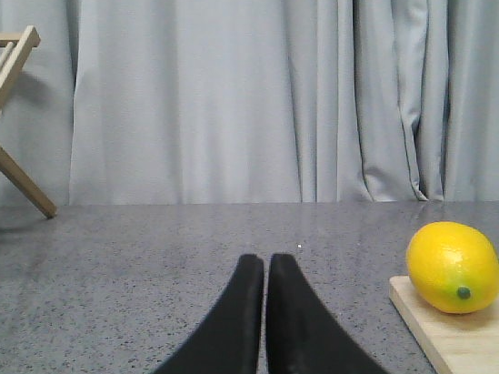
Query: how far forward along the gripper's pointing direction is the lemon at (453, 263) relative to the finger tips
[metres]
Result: 0.169 metres
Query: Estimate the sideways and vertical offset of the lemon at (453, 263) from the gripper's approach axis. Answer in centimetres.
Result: right by 13.2 centimetres, down by 10.6 centimetres
